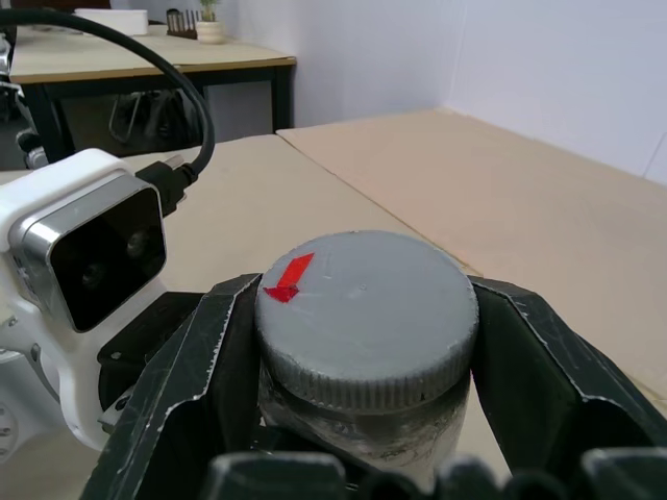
the whole lid broader than 19 mm
Yes
What's the camera's distance to the whole lid? Answer in a sentence.
The depth is 83 mm.
